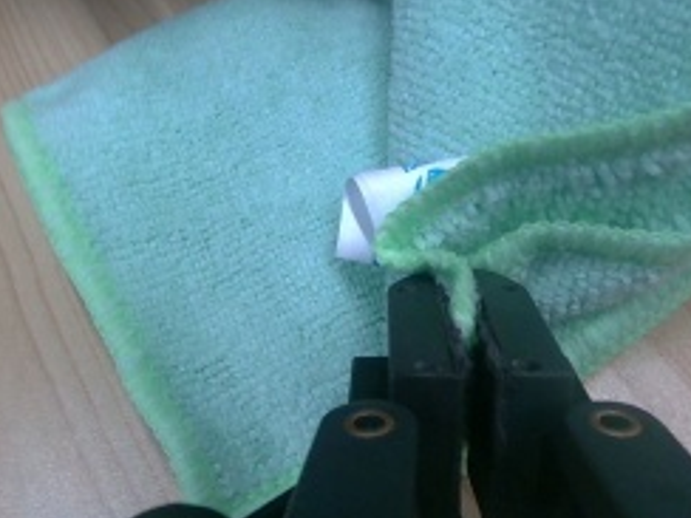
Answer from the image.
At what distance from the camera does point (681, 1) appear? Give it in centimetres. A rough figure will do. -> 9cm
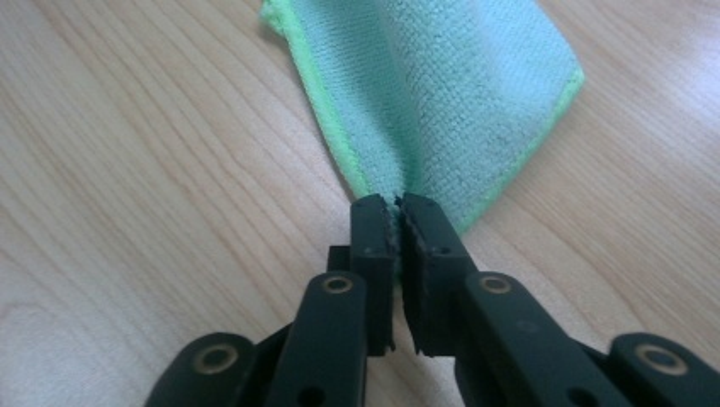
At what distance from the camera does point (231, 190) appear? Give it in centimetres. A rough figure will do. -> 12cm
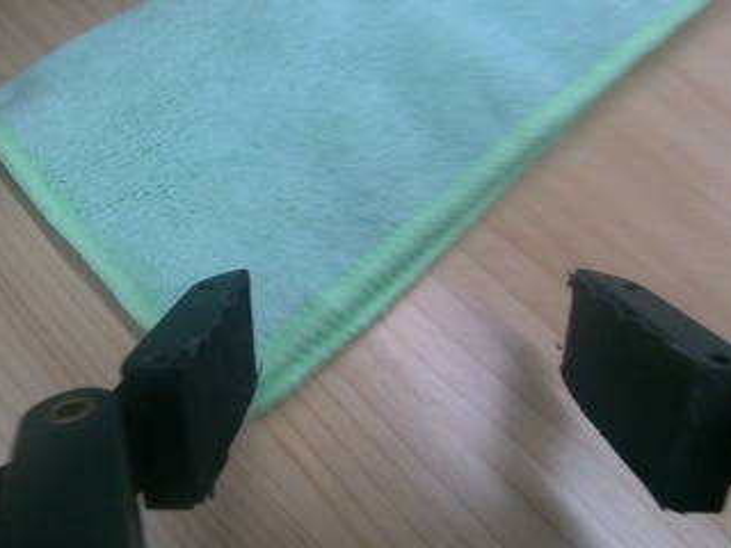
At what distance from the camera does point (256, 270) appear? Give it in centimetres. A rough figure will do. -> 13cm
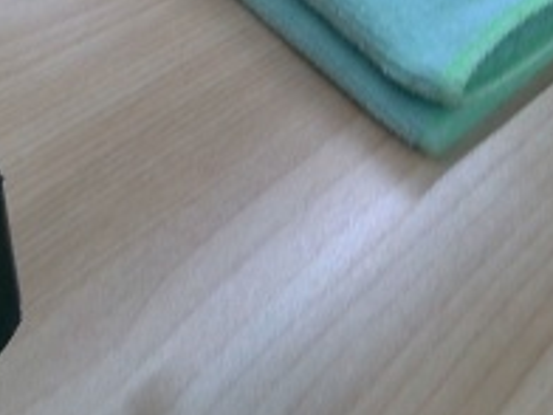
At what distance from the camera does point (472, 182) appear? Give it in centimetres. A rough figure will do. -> 16cm
